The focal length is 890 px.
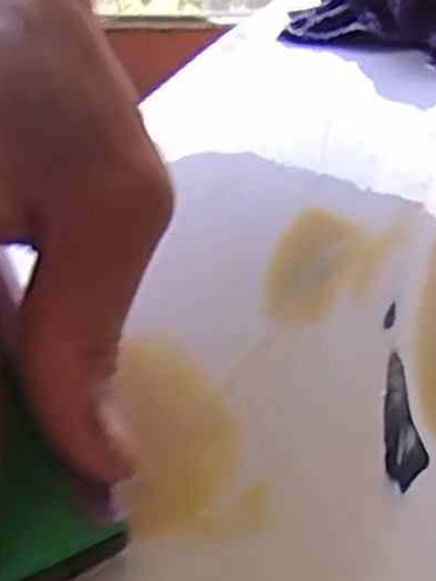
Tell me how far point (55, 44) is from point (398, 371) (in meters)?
0.112

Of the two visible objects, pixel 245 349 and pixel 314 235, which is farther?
pixel 314 235

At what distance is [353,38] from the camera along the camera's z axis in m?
0.395

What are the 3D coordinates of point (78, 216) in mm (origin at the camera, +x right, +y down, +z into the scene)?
(-28, -15, 186)

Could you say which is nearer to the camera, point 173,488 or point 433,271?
point 173,488

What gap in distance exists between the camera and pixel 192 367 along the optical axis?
232 mm

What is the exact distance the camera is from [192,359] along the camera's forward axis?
0.234 m

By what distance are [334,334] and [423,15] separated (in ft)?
0.680

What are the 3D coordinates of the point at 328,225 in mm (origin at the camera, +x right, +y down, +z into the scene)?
(34, -20, 274)

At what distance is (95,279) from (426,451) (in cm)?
8.5

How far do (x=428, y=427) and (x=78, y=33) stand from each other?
11.9cm

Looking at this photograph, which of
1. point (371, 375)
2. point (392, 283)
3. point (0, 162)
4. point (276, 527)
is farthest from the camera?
point (392, 283)

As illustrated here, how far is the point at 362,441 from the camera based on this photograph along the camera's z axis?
0.694ft

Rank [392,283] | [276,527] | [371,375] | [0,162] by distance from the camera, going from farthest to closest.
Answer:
[392,283], [371,375], [276,527], [0,162]

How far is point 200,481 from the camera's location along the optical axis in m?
0.208

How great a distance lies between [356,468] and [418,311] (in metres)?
0.054

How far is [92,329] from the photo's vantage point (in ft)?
0.614

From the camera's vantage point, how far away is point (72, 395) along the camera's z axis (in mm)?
185

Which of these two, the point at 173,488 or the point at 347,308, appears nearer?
the point at 173,488

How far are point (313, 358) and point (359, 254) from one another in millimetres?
45

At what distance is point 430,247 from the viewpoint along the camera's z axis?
257mm

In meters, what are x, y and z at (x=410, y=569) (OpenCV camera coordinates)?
(0.041, 0.059, 0.183)

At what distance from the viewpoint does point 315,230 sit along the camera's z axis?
0.273 meters
